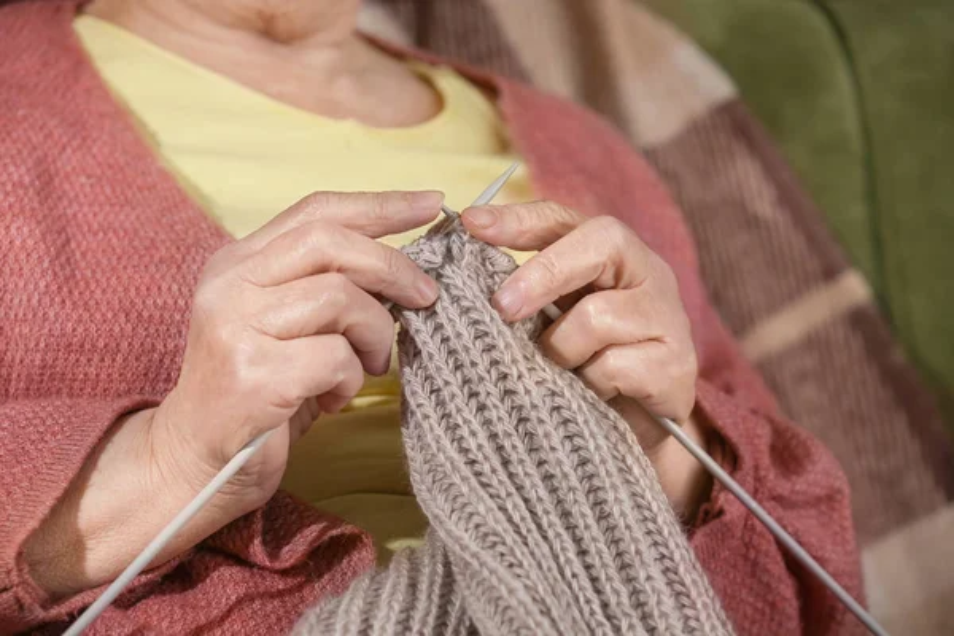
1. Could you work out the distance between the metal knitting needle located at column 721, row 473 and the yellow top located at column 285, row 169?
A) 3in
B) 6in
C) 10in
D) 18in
C
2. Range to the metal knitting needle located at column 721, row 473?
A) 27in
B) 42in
A
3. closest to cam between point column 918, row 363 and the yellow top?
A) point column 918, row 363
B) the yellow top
B
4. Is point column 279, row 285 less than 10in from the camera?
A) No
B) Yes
A
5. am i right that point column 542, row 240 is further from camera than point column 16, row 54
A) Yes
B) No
B
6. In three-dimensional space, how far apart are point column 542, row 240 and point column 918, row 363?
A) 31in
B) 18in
B
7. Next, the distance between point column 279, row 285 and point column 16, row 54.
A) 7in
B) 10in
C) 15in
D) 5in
B
